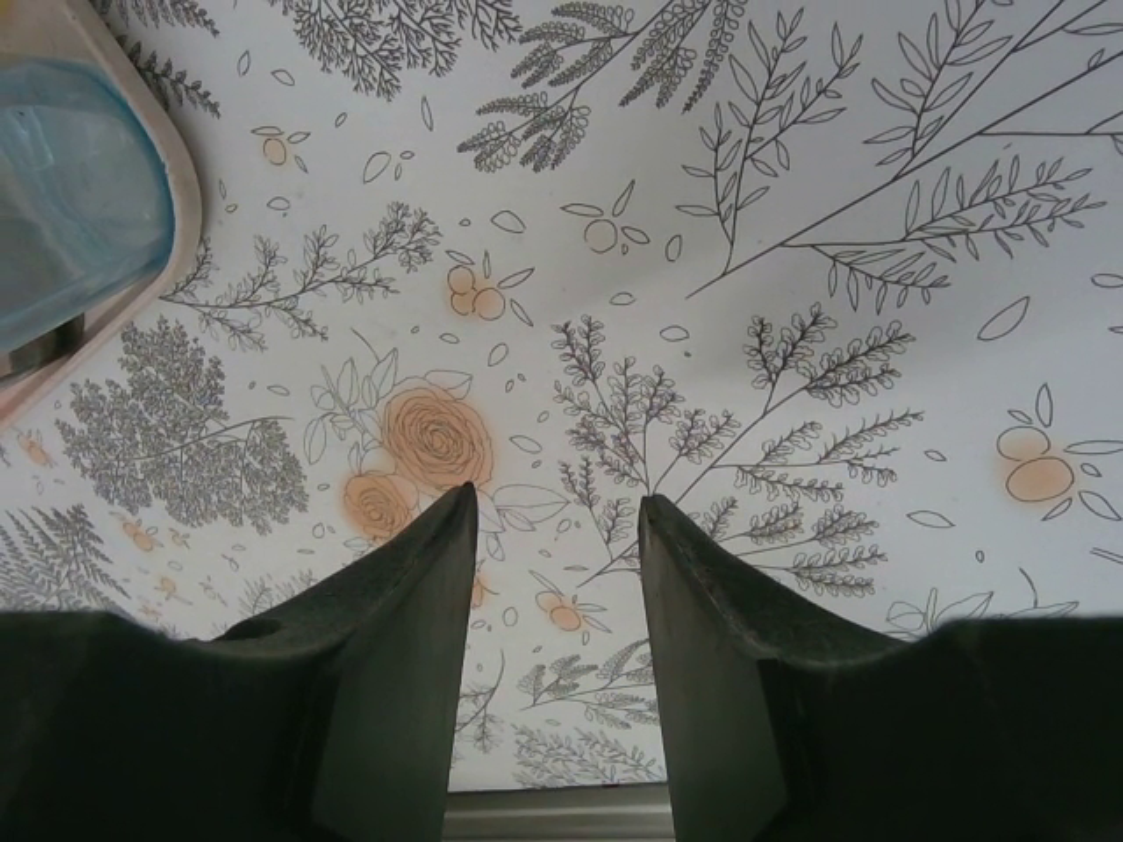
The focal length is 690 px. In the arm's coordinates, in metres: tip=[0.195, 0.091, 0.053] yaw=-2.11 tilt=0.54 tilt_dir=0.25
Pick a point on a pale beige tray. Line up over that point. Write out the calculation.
Pale beige tray: pixel (67, 30)
Where the gripper would land: (622, 418)
Offset right in the picture: about -0.155 m
Offset up in the picture: about 0.091 m
Picture right, in the arm's axes = (cos(yaw), sin(yaw)) = (cos(-2.11), sin(-2.11)) = (-0.513, -0.858)
Picture up, in the arm's axes = (-sin(yaw), cos(yaw)) = (0.858, -0.513)
Move = offset right * picture right + offset up * picture up = -0.155 * (-0.513, -0.858) + 0.091 * (0.858, -0.513) = (0.158, 0.086) m
Target = tip + move = (0.195, 0.091) + (0.158, 0.086) = (0.353, 0.177) m
Distance to move = sqrt(0.158^2 + 0.086^2) = 0.180 m
Lined up to begin with (within 0.02 m)? 0.180 >= 0.02, so no
